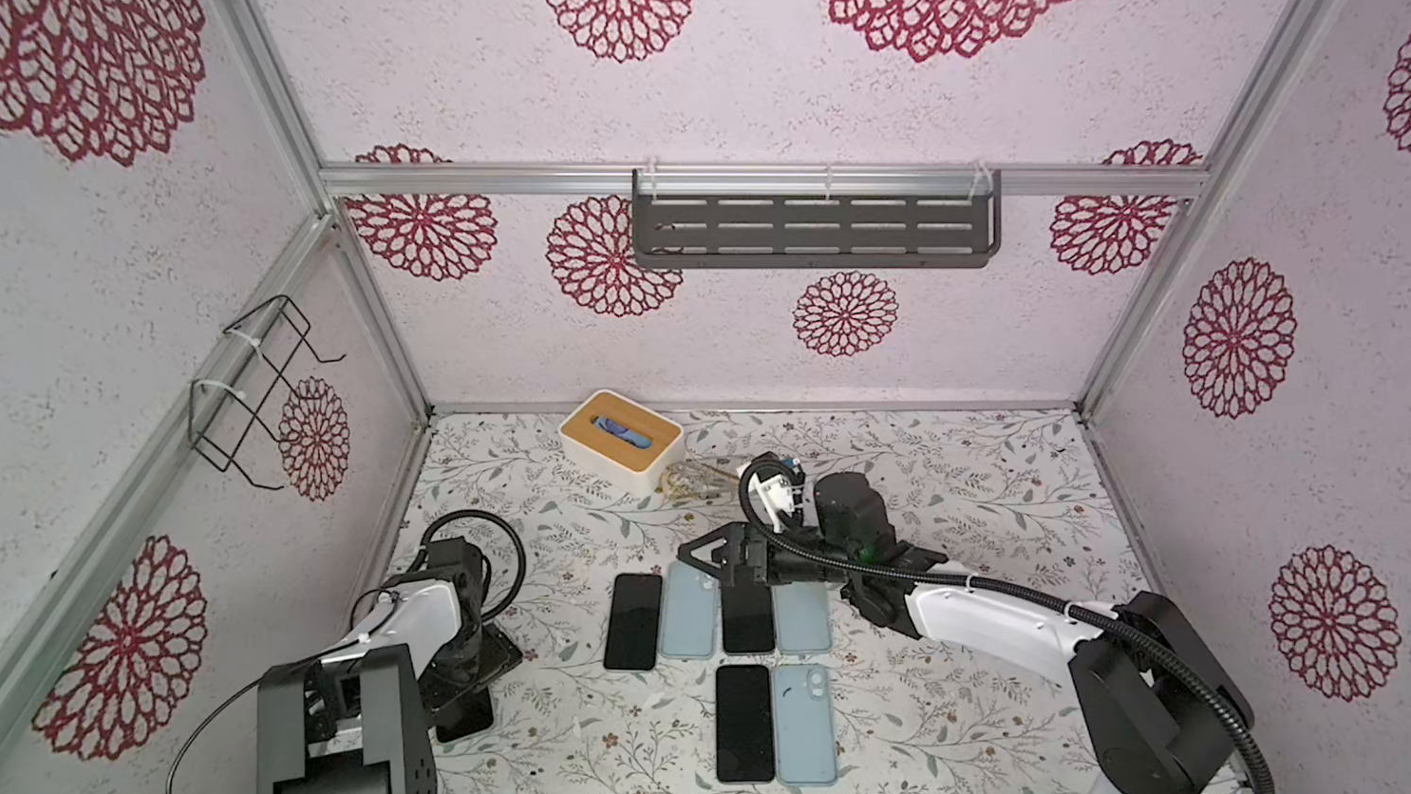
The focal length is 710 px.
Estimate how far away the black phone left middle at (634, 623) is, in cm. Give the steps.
Edges: (628, 671), (641, 575)
Actual span ~ 13.6 cm
Span in pixels = sqrt((641 - 628)**2 + (671 - 575)**2) = 97 px
Depth = focal length * actual span / span in pixels = 710 * 13.6 / 97 = 99.5 cm
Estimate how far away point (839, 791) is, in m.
0.840
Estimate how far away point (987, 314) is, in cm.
114.9
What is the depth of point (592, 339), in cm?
116.9
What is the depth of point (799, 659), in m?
0.944
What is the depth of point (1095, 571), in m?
1.037
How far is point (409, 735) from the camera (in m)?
0.466
